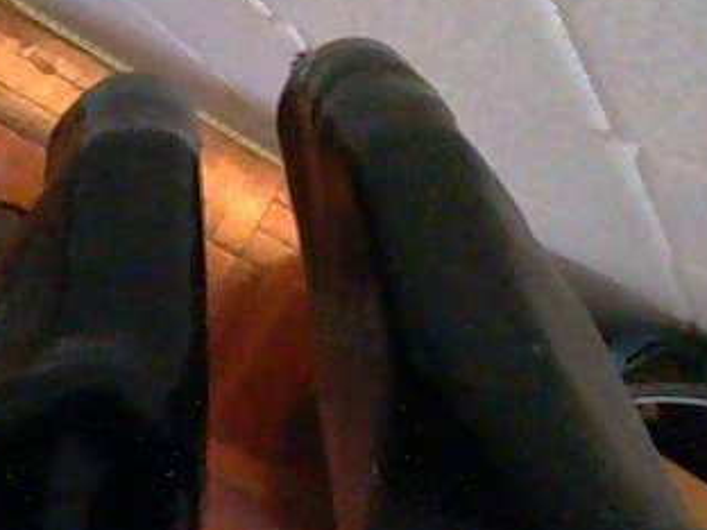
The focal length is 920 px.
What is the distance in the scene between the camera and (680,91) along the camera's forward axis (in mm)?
215

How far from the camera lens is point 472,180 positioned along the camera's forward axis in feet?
0.236

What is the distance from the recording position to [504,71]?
250 mm

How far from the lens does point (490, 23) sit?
0.224 meters

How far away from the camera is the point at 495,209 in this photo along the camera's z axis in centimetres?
7.0

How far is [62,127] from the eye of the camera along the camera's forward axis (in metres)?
0.081

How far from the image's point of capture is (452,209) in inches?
2.65

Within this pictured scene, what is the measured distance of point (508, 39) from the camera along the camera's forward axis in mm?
228
